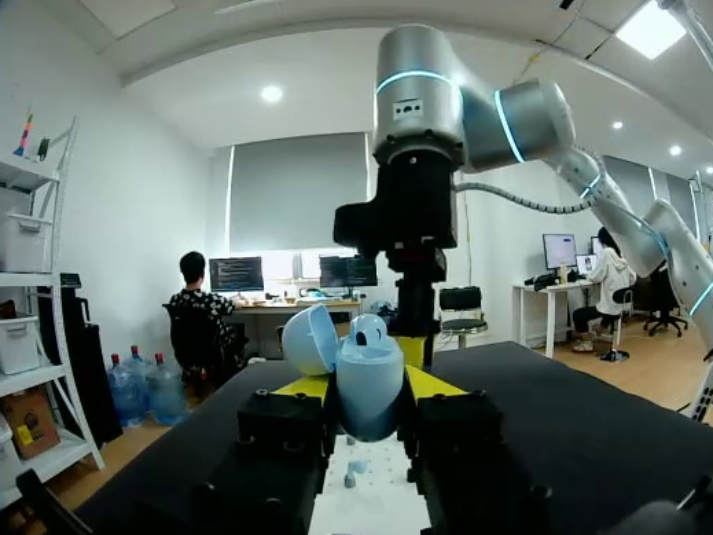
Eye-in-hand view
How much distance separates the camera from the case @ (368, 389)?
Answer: Approximately 93 millimetres.
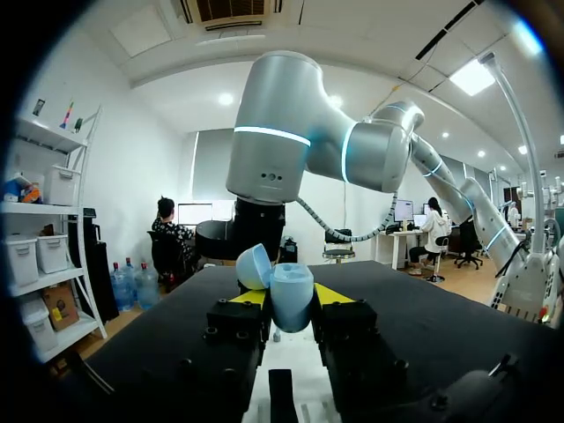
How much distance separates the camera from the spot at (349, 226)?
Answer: Approximately 2902 millimetres.
